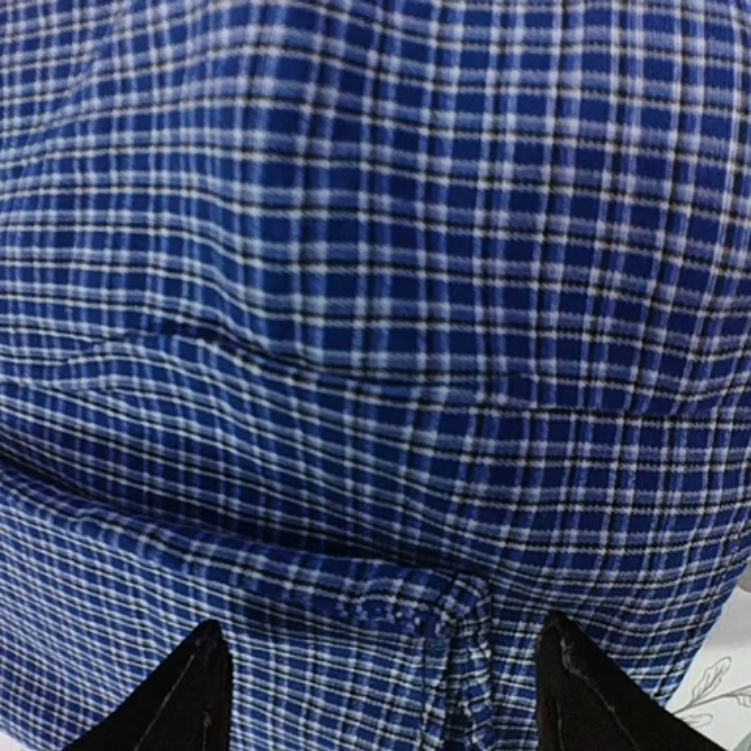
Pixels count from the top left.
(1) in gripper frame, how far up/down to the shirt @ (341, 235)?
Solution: Up 0.073 meters.
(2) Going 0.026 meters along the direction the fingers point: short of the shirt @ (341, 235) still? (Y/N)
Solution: N.
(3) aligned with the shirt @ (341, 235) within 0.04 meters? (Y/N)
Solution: N.
